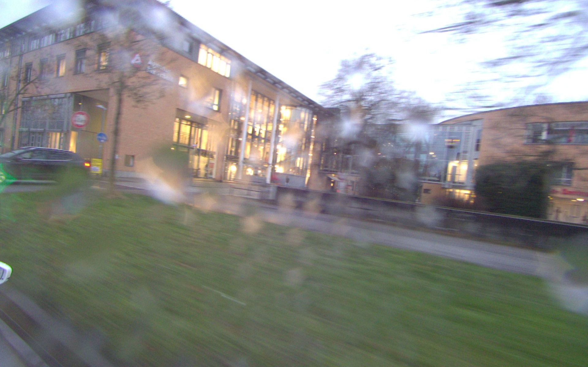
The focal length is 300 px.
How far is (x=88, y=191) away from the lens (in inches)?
439

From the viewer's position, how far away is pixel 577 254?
8888mm

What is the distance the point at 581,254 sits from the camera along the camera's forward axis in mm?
8842

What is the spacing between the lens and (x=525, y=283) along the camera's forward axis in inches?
188

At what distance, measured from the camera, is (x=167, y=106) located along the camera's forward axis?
26.6 meters

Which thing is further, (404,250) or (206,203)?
(206,203)

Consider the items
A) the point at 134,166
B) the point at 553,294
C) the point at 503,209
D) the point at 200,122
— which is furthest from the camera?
the point at 200,122

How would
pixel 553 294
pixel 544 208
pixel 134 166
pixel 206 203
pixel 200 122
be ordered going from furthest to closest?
pixel 200 122
pixel 134 166
pixel 544 208
pixel 206 203
pixel 553 294

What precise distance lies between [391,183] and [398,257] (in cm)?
1477

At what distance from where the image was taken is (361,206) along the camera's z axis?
12.3 metres

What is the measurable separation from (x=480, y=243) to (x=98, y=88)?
15.3 metres

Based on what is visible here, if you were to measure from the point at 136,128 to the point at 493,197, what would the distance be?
998 inches

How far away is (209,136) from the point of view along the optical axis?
4600 centimetres

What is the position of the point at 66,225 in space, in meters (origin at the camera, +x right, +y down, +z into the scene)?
(-4.59, 0.65, 6.06)

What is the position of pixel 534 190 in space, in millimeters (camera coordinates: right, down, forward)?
(11309, -73, 14291)

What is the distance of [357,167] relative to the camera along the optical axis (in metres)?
20.7

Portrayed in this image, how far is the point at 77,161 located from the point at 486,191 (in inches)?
744

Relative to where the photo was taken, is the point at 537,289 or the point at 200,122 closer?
the point at 537,289

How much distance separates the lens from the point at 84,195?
9.88 metres

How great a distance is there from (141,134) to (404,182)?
2069cm

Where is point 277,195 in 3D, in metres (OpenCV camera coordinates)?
(-0.83, 0.17, 14.51)

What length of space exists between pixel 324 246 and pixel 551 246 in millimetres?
7750

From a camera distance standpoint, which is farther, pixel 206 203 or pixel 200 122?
pixel 200 122
